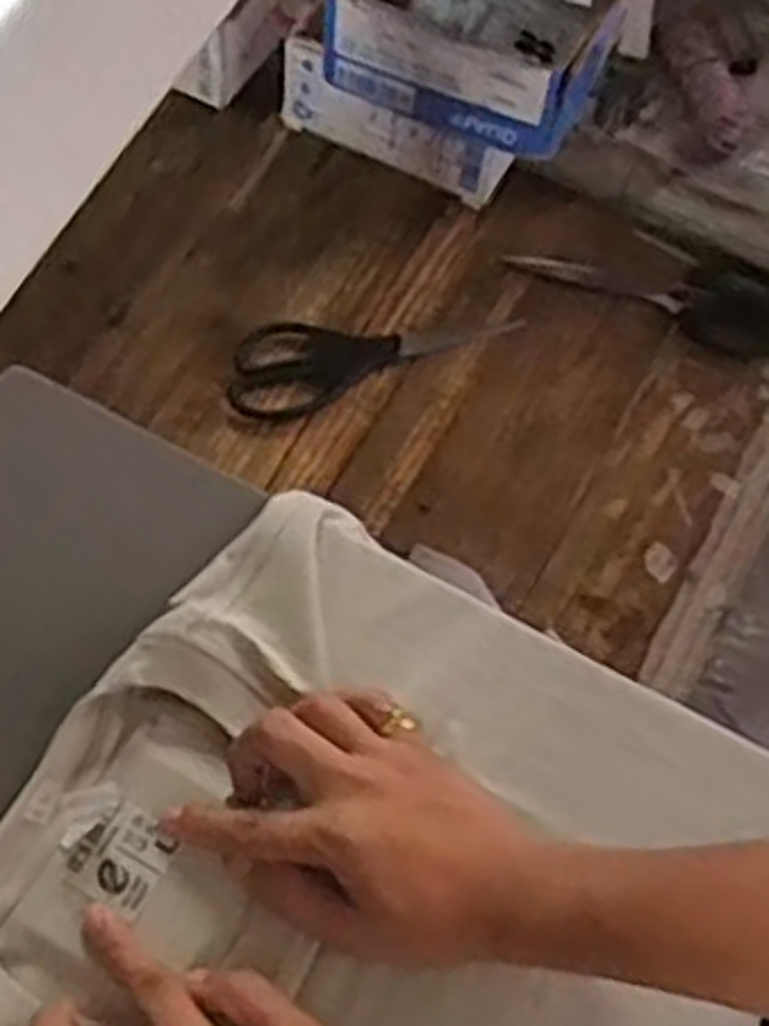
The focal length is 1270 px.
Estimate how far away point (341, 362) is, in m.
0.822
